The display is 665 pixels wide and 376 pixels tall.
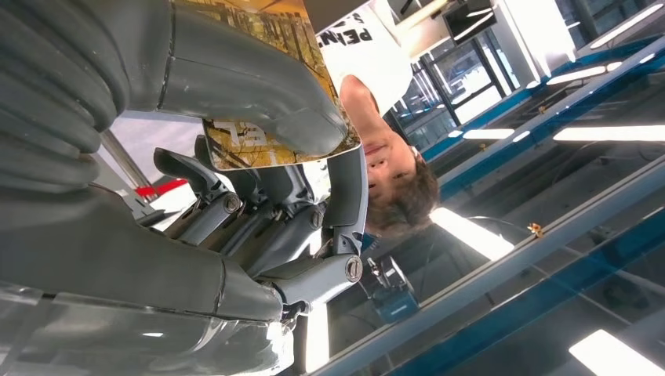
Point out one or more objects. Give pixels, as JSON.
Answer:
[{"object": "yellow printed room key card", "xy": [270, 152]}]

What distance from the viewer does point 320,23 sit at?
33.6 cm

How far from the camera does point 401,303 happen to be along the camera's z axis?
2279 millimetres
